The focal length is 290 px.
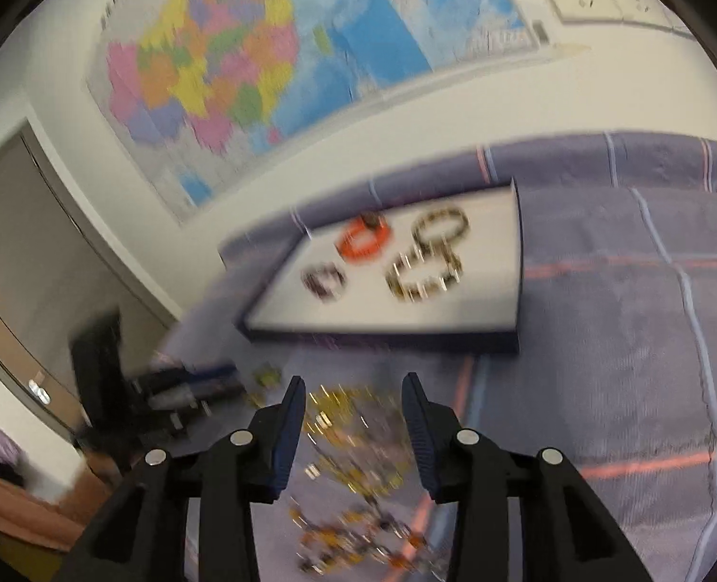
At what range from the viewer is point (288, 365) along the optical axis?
0.880ft

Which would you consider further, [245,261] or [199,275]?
[199,275]

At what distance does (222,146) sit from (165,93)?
200 millimetres

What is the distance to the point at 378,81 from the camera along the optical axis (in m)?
0.305

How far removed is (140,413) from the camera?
0.171 metres

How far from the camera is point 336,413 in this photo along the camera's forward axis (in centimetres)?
20.1

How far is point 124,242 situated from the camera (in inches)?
43.62

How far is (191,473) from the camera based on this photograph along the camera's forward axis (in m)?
0.059

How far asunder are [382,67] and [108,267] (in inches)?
59.26

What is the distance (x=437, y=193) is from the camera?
0.302 metres

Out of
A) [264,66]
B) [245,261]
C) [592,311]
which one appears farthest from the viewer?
[245,261]

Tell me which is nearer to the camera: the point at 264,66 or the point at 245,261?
the point at 264,66

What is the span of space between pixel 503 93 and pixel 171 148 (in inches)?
26.20

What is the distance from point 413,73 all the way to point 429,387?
0.346 m

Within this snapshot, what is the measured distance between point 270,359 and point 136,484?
25.1 centimetres

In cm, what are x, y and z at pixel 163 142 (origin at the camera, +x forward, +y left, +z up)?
(51.5, 45.5, 36.3)

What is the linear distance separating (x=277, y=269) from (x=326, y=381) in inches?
7.93

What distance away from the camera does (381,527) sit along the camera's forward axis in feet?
0.402

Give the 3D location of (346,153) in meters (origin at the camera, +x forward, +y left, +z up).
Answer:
(0.409, 0.017, 0.209)

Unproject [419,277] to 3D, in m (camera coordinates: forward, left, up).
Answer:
(0.263, -0.055, 0.012)

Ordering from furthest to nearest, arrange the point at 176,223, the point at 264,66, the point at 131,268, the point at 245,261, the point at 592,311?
the point at 131,268
the point at 176,223
the point at 245,261
the point at 264,66
the point at 592,311

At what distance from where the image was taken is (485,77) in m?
0.250

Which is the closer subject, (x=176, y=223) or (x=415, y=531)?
(x=415, y=531)
